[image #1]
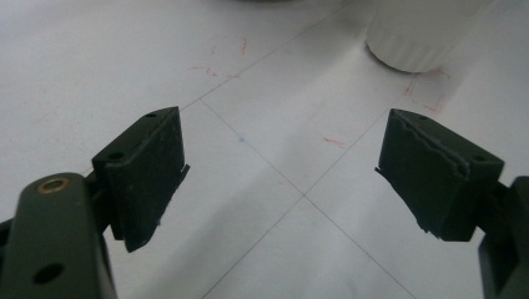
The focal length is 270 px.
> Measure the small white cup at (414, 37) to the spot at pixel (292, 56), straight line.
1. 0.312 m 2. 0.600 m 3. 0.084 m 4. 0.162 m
3.
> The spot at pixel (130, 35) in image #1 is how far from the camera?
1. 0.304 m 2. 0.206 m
2.
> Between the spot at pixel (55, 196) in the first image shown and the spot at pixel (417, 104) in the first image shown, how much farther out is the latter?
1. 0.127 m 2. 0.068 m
1.
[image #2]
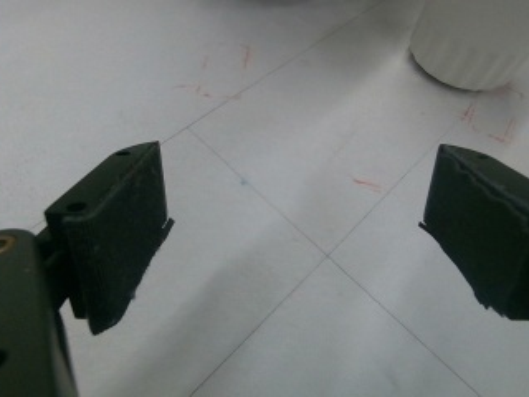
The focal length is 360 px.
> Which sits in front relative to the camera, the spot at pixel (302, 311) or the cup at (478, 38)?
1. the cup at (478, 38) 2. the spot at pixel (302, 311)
2.
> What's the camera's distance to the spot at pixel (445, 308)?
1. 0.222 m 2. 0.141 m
2.
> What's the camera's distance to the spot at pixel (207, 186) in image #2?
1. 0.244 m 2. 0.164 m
2.
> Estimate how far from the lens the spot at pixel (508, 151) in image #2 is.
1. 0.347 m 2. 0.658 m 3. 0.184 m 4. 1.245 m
3.
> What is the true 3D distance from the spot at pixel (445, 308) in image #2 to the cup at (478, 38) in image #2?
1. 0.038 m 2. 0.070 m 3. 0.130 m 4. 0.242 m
3.
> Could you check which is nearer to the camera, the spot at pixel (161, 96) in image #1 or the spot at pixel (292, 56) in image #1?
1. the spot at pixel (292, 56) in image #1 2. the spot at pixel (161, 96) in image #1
2.
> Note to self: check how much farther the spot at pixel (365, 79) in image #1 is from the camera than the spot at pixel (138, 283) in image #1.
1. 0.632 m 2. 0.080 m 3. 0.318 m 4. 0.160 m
2.
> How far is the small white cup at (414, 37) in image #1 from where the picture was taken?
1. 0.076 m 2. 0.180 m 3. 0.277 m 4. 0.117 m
2.
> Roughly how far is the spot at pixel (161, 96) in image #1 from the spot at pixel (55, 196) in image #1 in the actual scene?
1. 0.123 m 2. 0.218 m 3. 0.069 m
1.
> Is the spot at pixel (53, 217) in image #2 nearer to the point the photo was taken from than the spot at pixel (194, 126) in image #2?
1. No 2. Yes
2.
